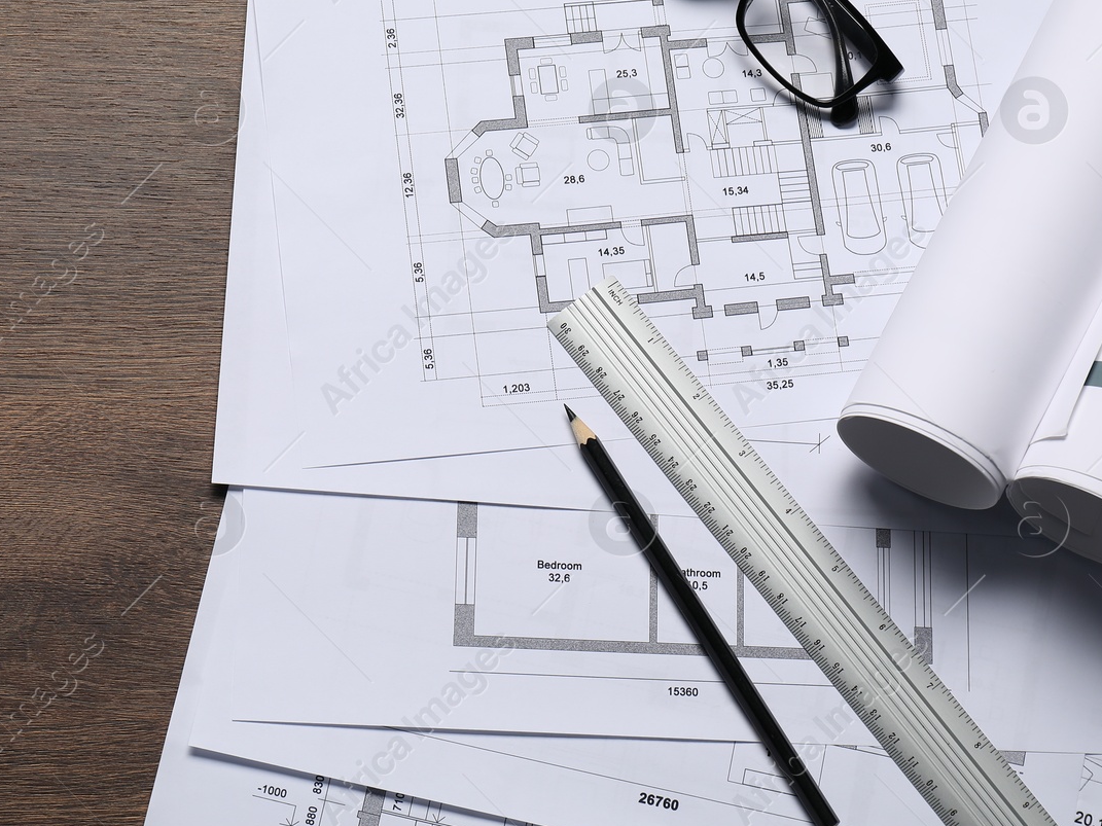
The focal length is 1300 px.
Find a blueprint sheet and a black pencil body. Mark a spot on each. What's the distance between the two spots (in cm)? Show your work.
Blueprint sheet: pixel (617, 627), depth: about 44.8 cm
Black pencil body: pixel (711, 638), depth: about 44.3 cm
Difference across the image: about 3.1 cm
Depth difference = 44.8 - 44.3 = 0.5 cm
Total distance = sqrt(difference across the image^2 + depth difference^2) = sqrt(3.1^2 + 0.5^2) = 3.1 cm
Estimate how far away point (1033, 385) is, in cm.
39.3
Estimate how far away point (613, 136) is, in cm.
46.8
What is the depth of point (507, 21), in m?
0.474
